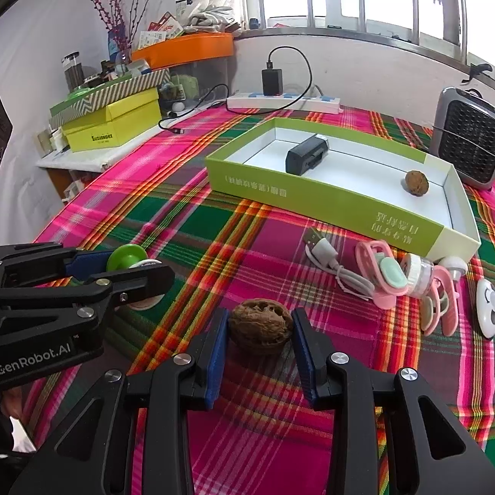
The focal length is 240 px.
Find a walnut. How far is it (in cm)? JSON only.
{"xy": [260, 330], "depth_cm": 10.0}
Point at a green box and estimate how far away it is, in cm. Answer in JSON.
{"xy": [328, 206], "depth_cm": 16.7}
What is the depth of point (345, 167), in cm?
23.8
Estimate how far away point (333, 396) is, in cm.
6.4
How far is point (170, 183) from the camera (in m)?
0.245
